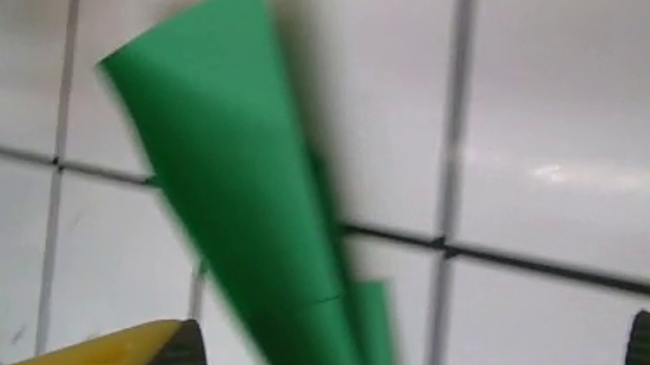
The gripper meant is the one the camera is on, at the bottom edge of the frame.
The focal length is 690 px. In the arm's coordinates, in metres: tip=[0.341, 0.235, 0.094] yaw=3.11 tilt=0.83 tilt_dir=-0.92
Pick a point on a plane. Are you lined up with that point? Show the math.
Plane: at (245, 213)
Where the gripper would land if lowered vertically: (620, 285)
Offset right in the picture ≈ -0.115 m
Offset up in the picture ≈ 0.016 m
Picture right, in the arm's axes = (cos(yaw), sin(yaw)) = (cos(3.11), sin(3.11)) = (-1.000, 0.032)
Picture up, in the arm's axes = (-sin(yaw), cos(yaw)) = (-0.032, -1.000)
Move = offset right × picture right + offset up × picture up = -0.115 × (-1.000, 0.032) + 0.016 × (-0.032, -1.000) = (0.114, -0.020) m
New position = tip + move = (0.341, 0.235) + (0.114, -0.020) = (0.455, 0.215) m
Length of the move = √(0.114² + (-0.020)²) = 0.116 m
Lined up (within 0.02 m)? 0.116 ≥ 0.02, so no
